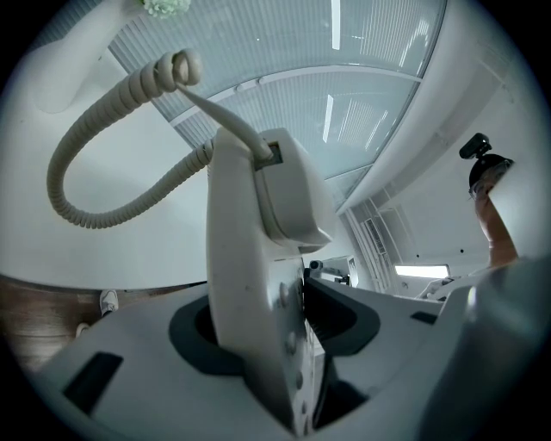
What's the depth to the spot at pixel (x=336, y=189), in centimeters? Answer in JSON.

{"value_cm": 171.3}

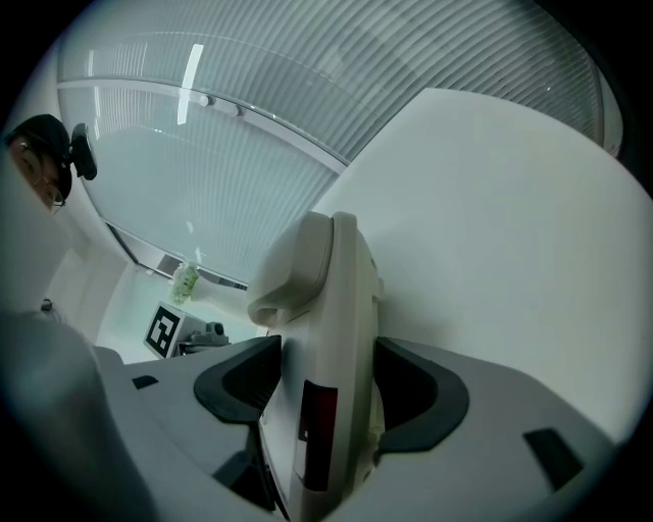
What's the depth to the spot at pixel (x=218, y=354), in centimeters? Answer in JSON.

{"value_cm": 5.6}

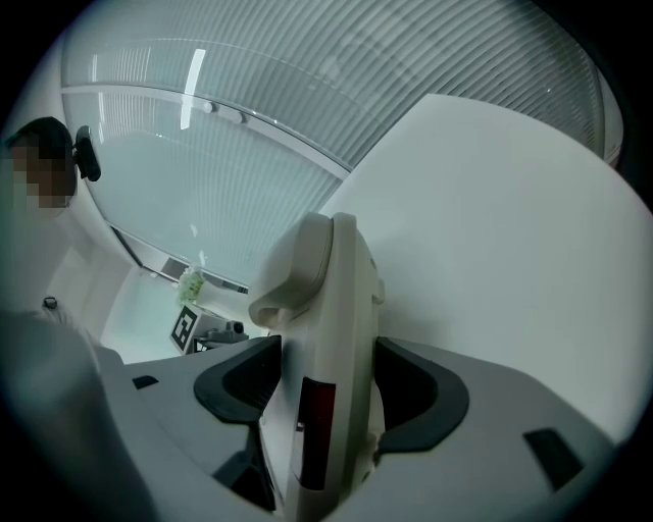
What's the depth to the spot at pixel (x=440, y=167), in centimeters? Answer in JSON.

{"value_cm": 13.5}

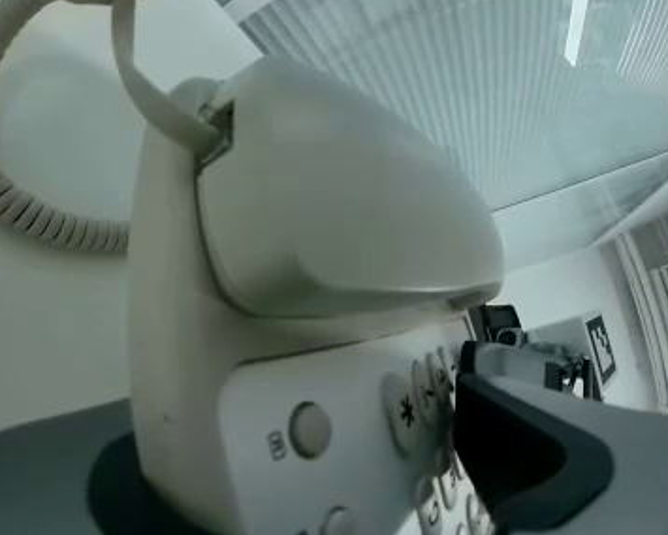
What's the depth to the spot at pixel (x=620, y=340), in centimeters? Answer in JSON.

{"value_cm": 219.4}

